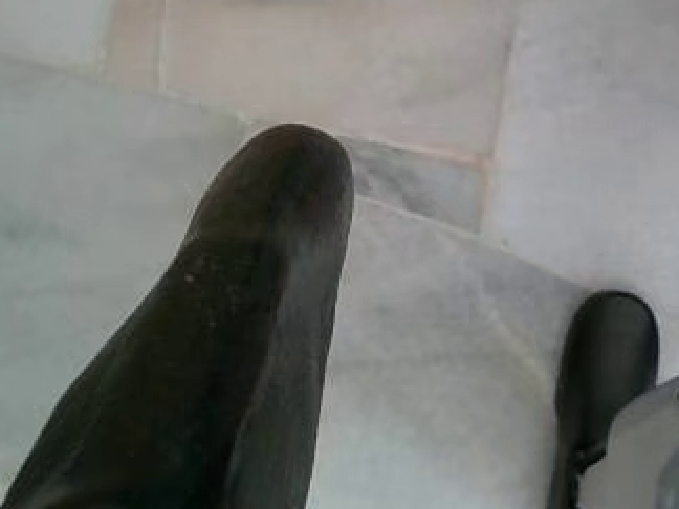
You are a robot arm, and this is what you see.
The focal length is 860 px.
how far away is the point at (564, 143) from the camera in this shot
No need to be exact.

Its depth is about 63 cm.

From the camera, how far is the point at (612, 315)? No need to be exact.

61 cm from the camera.

What's the camera's distance to the point at (390, 279)? No need to be exact.

66 cm from the camera.

Depth estimate for the point at (401, 336), please. No need to be exact.

About 66 cm from the camera.

Along the viewing direction, how far away is the point at (154, 197)? No need to be exact.

It's about 70 cm away.

please estimate depth for the point at (212, 151)
No need to be exact.

Estimated at 69 cm.

